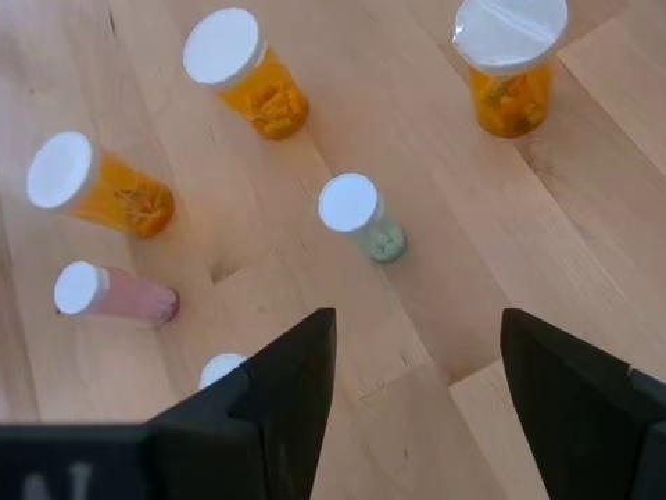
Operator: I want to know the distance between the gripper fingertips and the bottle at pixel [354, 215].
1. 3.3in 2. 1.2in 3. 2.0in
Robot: 1
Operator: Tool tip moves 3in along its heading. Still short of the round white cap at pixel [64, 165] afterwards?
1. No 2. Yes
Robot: 2
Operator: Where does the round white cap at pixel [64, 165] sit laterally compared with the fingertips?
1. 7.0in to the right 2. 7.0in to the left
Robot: 2
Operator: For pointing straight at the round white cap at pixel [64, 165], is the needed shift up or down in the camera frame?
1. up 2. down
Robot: 1
